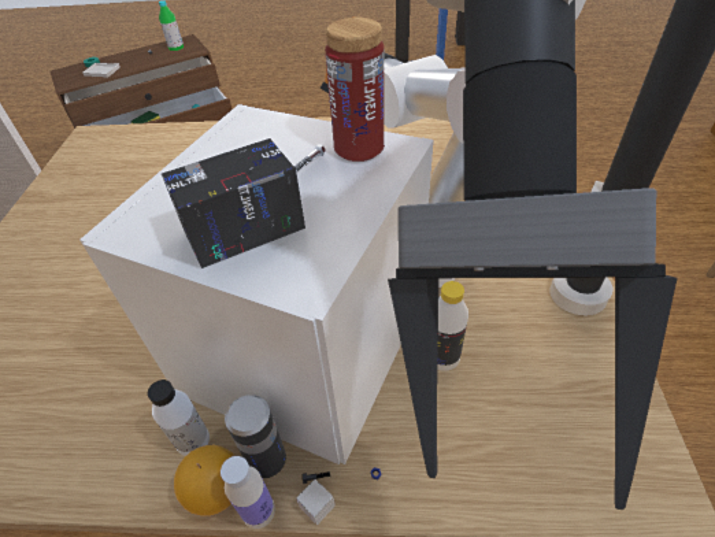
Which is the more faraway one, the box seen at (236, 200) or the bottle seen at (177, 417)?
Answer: bottle
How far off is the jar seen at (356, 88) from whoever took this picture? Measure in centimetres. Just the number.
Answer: 52.6
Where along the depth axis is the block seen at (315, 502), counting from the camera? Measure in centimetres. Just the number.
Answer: 58.6
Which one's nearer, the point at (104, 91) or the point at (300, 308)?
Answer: point at (300, 308)
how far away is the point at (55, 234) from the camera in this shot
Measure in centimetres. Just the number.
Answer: 101.9
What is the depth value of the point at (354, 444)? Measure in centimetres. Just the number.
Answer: 66.8
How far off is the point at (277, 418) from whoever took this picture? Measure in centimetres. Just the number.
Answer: 62.8
